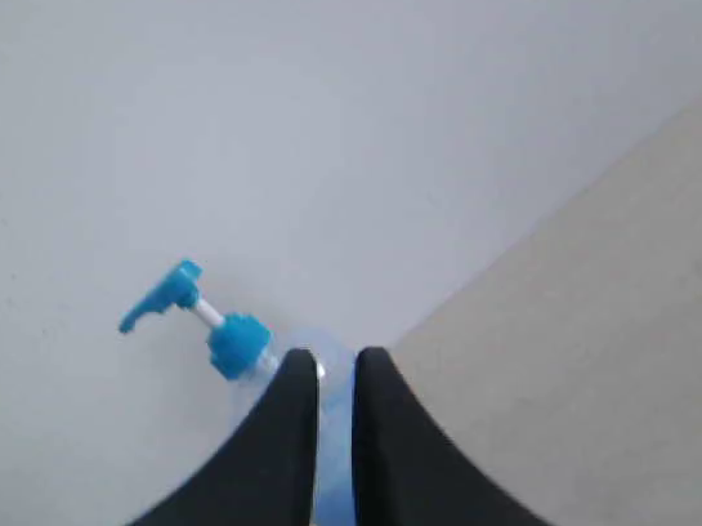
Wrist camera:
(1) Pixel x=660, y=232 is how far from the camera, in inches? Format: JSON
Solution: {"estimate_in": 20.4}
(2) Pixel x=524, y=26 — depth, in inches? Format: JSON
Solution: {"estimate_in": 23.1}
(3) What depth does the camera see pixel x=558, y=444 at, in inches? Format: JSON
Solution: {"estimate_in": 17.1}
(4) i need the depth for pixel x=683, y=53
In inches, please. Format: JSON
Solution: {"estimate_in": 23.6}
